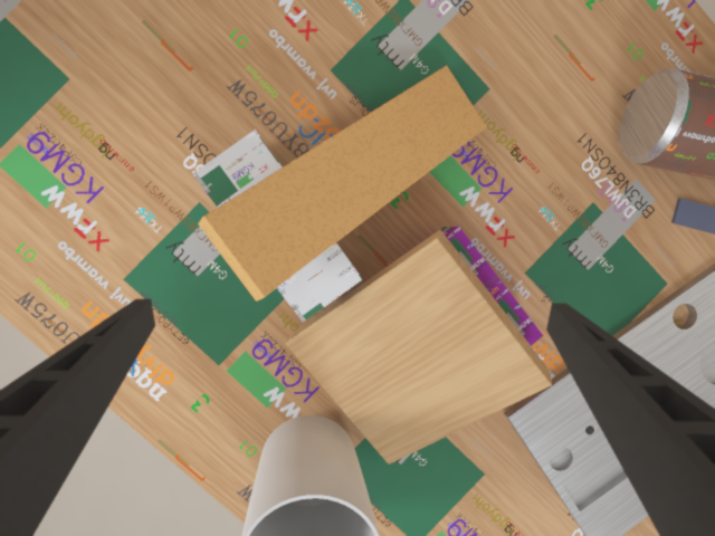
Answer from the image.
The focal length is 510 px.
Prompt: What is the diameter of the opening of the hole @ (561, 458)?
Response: about 0.8 inches

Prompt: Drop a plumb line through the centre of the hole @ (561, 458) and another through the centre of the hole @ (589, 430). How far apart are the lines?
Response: about 1.3 inches

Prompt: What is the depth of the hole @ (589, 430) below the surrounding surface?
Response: about 0.3 inches

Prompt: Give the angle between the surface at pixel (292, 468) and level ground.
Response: about 89 deg

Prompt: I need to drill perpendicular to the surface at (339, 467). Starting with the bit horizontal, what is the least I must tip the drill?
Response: about 1 deg

